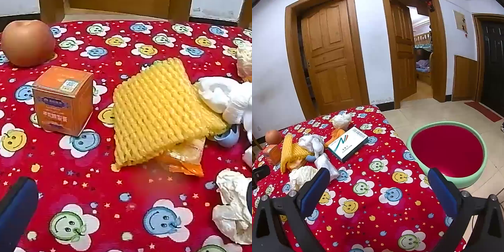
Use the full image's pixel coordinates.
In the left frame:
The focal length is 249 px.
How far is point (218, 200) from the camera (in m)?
0.194
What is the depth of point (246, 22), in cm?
157.1
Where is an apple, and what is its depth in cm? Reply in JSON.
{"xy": [27, 41], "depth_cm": 29.0}
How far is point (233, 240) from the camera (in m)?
0.158
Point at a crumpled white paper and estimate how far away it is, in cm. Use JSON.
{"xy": [232, 210], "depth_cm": 15.6}
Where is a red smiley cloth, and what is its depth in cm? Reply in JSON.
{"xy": [130, 228], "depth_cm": 17.4}
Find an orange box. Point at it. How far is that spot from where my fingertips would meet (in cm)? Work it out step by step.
Where the fingertips would meet: at (143, 172), depth ≈ 13.1 cm
Orange box: at (63, 98), depth ≈ 20.3 cm
Ahead = object depth - fingertip depth = 20.3 - 13.1 = 7.2 cm
Right of the fingertips ≈ -6.8 cm
Down from the fingertips ≈ -4.2 cm
Straight-line distance = √(ahead² + right² + down²) = √(7.2² + (-6.8)² + (-4.2)²) = 10.8 cm
